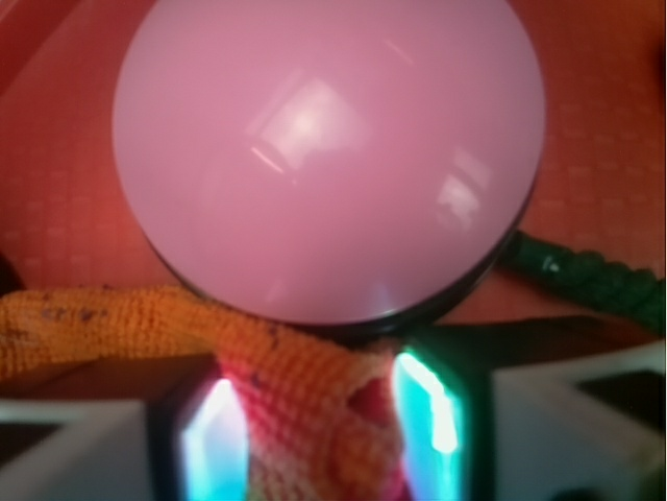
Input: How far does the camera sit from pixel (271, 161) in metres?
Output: 0.051 m
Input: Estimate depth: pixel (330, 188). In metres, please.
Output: 0.050 m
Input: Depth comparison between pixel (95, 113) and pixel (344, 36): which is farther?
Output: pixel (95, 113)
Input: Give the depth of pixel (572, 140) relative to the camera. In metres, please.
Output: 0.081 m
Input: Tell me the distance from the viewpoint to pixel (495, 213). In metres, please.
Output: 0.048 m
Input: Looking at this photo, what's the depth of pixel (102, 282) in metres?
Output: 0.089 m
